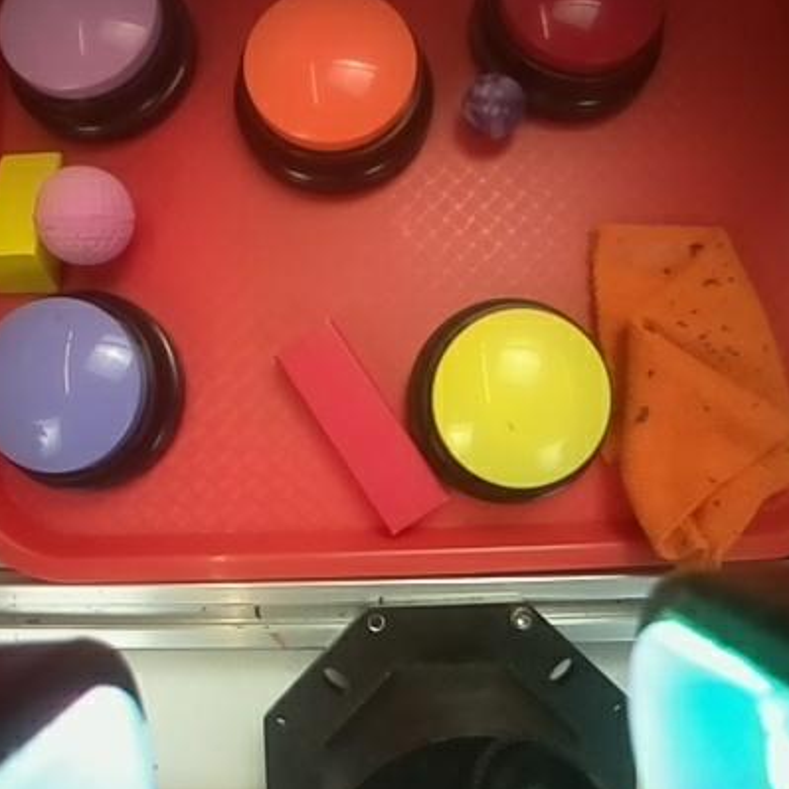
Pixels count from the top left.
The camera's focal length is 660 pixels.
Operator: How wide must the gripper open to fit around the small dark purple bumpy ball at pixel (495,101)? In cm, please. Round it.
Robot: 3
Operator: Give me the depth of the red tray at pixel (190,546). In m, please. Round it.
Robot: 0.28
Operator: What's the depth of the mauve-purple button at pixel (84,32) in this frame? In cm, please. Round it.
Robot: 26
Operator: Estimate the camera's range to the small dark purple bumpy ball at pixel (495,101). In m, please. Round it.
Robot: 0.27
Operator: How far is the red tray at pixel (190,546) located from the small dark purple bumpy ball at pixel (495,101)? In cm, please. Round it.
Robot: 23
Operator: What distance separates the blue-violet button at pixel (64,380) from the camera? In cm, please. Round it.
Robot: 25
